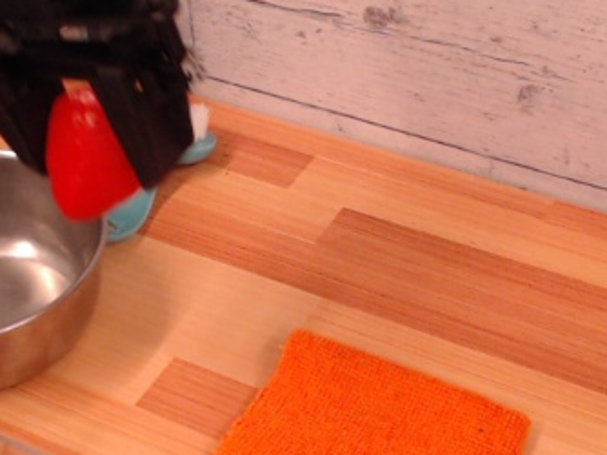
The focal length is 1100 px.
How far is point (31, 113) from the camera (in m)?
0.387
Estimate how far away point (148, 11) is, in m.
0.325
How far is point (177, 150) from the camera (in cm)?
38.0
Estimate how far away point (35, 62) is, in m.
0.364
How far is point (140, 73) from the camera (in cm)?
34.1
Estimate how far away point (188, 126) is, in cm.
37.7
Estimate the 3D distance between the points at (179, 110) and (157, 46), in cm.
3.1
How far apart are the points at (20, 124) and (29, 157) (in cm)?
1.3
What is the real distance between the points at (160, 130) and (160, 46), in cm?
3.9
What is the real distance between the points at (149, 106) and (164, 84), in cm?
0.9
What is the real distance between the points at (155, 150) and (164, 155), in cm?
1.5
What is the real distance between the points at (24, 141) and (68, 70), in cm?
3.9
